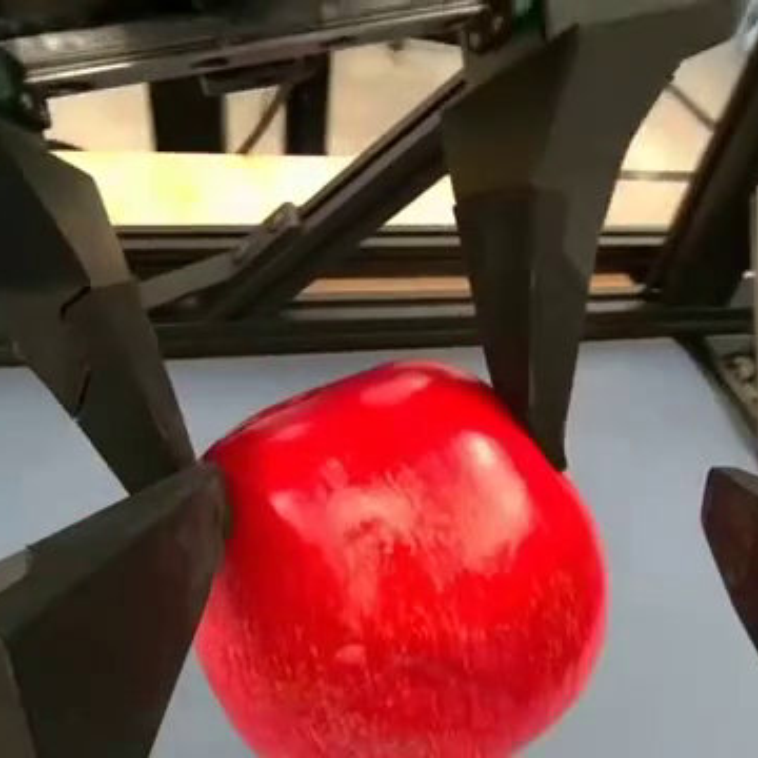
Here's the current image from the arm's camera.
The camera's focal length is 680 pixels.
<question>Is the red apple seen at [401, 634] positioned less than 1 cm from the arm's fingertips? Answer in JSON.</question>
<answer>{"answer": false}</answer>
